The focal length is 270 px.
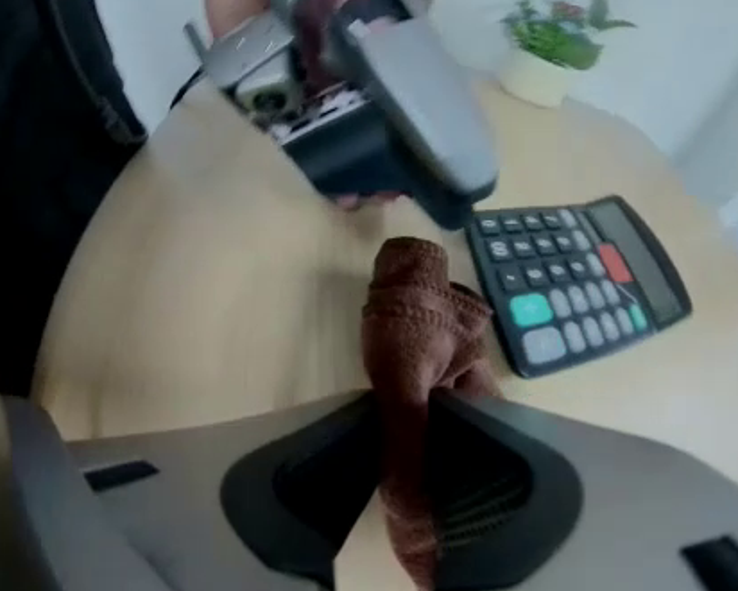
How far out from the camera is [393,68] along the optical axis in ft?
0.22

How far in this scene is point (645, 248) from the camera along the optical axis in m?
0.14

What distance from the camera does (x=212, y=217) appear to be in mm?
163

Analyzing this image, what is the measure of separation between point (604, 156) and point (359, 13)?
443mm

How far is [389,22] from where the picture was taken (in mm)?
65

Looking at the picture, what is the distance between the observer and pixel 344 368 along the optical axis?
0.13m

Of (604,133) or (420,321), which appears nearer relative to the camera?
(420,321)

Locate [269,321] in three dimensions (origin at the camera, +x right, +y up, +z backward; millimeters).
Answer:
(-50, -14, -136)

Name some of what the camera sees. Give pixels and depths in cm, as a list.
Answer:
- brown cloth [418,312]: 9.5 cm

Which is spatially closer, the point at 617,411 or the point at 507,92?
the point at 617,411

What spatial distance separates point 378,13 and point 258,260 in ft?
0.43

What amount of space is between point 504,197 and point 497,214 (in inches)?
2.09

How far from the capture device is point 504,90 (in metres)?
0.34

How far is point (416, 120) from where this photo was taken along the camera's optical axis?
0.236 ft

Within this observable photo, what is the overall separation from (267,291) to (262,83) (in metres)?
0.10

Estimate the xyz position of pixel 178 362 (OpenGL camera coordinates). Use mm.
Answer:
(-93, -35, -122)

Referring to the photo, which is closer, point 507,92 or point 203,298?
point 203,298

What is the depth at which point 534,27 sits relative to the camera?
0.24 meters
